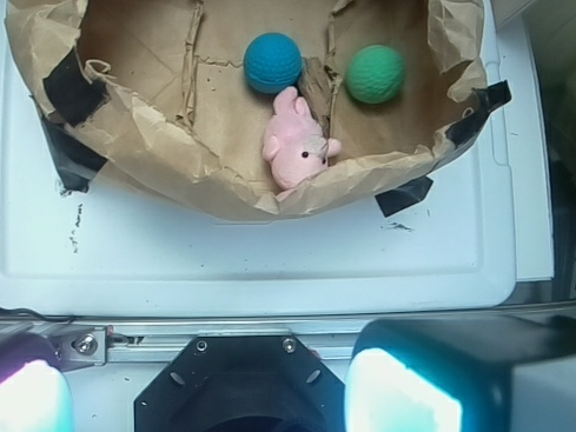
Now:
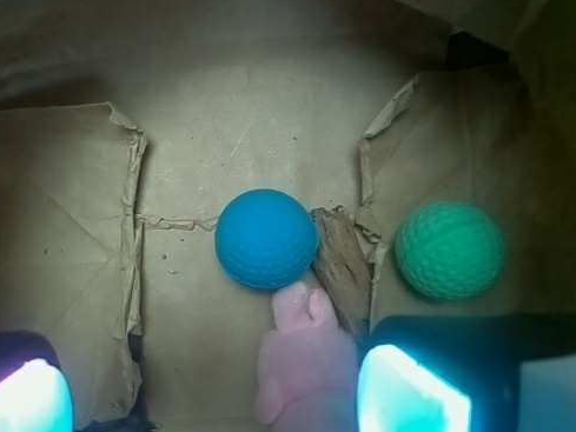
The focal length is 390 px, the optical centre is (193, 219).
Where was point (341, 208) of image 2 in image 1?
[316, 58]
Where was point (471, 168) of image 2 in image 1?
[392, 41]
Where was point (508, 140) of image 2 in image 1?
[413, 24]
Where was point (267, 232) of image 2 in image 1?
[275, 50]
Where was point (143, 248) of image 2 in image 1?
[196, 73]
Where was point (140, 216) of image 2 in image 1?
[195, 54]
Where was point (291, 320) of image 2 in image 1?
[285, 108]
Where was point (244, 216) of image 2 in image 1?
[262, 43]
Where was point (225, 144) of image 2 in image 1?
[249, 18]
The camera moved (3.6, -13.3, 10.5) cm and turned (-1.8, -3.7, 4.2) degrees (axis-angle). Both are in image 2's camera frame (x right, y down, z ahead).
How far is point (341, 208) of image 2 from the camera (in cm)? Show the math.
Same point in image 1: (316, 58)
Lens distortion: small
Without the rotation = (316, 58) rotated by (1.8, 3.7, -4.2) degrees = (333, 30)
Parallax in y = 30 − 208 = -178 px
Pixels from centre = 30 − 219 = -189 px
Depth = (focal length × move down − pixels from centre × move ahead) / parallax = (390 × (-13.3) − (-189) × 10.5) / (-178) = (-5187 − (-1984.5)) / (-178) = -3202.5 / (-178) = 18.0 cm
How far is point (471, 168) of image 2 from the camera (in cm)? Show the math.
Same point in image 1: (392, 41)
Lens distortion: too large to triangulate
Estimated depth ≈ 16.4 cm
